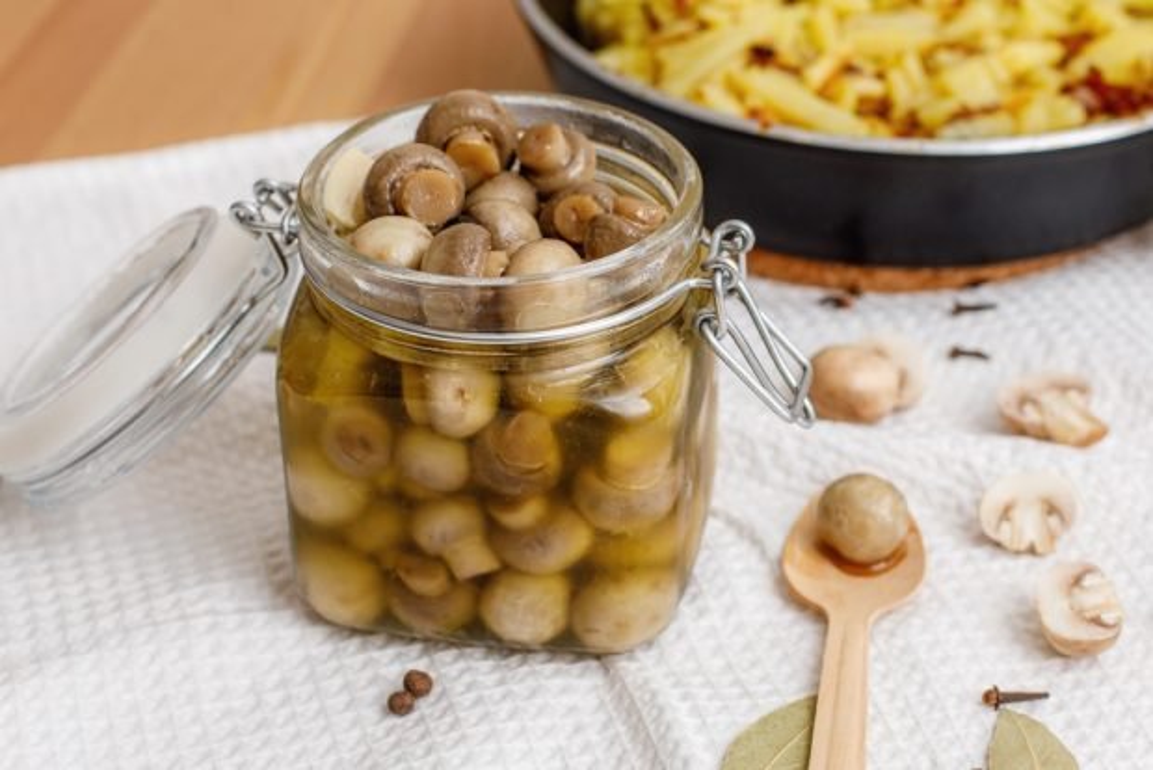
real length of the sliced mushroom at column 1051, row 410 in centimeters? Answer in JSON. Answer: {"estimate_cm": 3.2}
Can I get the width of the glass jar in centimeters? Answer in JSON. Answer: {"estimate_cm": 10.9}
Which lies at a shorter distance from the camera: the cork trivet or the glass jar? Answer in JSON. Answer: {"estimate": "glass jar"}
